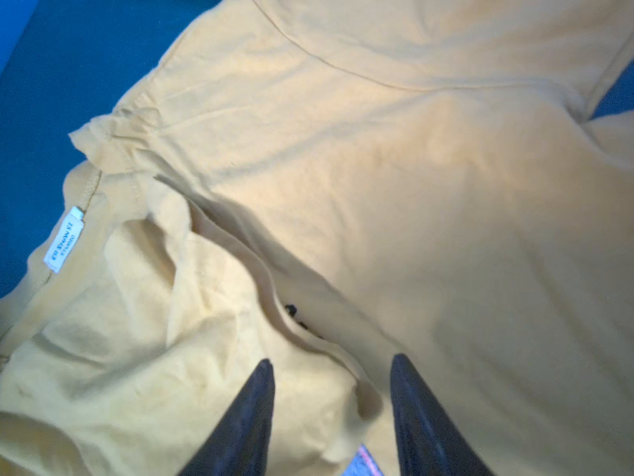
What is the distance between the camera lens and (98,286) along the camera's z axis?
0.175 m

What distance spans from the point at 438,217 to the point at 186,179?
0.478ft

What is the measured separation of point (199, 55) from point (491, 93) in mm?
174

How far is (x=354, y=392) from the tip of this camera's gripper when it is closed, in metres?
0.020

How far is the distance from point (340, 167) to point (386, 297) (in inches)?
2.47

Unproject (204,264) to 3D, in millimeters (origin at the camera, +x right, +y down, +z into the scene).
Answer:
(-55, 12, 134)

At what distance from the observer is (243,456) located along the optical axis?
0.068 metres

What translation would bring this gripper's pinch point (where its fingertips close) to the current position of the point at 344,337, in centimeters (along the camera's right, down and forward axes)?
(1.1, -0.3, 2.9)

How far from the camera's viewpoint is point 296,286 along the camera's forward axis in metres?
0.136

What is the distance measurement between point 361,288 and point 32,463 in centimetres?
20.3

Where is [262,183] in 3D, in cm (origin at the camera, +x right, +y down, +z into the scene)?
(-3.0, -2.9, 14.7)

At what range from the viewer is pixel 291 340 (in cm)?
11.7

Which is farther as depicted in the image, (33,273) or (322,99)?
(33,273)

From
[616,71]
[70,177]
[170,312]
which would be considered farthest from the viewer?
[70,177]

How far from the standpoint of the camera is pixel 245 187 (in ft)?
0.494

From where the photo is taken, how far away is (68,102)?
0.754 feet

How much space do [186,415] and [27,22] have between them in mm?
391

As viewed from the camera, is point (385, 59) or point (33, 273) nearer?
point (385, 59)

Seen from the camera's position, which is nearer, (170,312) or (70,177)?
(170,312)

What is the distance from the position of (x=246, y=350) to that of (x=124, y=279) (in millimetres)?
84

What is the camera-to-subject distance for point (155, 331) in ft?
0.495

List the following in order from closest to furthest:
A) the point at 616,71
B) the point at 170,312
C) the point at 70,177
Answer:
the point at 616,71 → the point at 170,312 → the point at 70,177

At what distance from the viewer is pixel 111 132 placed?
0.612 feet

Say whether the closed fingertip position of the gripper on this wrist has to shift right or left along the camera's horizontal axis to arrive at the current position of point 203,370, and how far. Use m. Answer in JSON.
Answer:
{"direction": "left", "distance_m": 0.056}

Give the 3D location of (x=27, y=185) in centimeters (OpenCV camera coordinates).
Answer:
(-24.8, -4.2, 23.5)

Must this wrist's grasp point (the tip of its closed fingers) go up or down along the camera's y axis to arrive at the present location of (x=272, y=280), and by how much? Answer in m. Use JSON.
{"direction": "up", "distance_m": 0.028}

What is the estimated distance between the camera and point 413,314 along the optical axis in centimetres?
11.6
